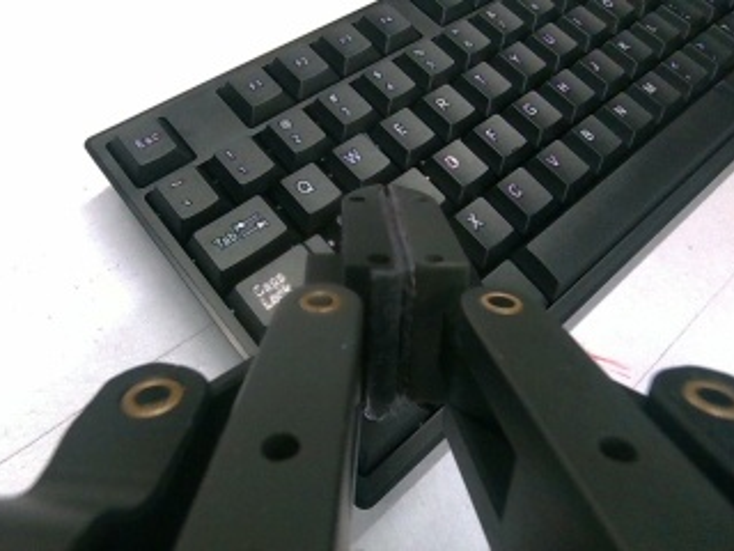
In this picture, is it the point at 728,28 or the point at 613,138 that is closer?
the point at 613,138

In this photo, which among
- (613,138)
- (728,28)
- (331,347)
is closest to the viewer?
(331,347)

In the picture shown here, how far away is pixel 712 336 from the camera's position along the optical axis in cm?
16.0

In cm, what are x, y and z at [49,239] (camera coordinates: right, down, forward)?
(-9.4, -1.0, 14.3)

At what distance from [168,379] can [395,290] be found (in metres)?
0.035

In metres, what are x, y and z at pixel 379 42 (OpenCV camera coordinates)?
(0.004, -0.081, 0.173)

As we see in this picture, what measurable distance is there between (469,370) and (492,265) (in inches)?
2.99

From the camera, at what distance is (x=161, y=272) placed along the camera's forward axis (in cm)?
14.5

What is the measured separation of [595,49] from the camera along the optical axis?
19.2cm

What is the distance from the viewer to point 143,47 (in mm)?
182

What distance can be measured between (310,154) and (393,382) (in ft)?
0.281

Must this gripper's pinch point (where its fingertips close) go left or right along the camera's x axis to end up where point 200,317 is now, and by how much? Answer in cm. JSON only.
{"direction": "left", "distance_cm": 4.8}

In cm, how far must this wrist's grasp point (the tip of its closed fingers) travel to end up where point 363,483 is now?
5.2

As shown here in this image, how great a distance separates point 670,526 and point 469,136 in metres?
0.134

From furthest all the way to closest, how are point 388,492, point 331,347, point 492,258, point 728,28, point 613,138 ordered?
point 728,28 → point 613,138 → point 492,258 → point 388,492 → point 331,347

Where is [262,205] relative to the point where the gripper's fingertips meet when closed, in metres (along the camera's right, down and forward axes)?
(-0.029, -0.015, 0.028)

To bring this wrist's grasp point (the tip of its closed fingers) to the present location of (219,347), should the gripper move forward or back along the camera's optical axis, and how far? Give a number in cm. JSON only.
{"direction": "forward", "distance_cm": 2.8}

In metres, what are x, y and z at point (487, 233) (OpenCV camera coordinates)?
(0.034, -0.012, 0.142)

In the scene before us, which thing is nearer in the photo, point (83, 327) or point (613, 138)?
point (83, 327)

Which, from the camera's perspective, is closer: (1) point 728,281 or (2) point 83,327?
(2) point 83,327

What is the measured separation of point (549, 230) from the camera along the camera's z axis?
14.7 cm

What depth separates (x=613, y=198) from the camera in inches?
6.17

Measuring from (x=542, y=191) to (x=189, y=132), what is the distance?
0.353 feet

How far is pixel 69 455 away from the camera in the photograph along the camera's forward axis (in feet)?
0.164

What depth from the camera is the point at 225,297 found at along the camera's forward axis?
12.9 cm

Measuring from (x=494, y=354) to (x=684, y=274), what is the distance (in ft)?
0.458

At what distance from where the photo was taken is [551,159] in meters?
0.158
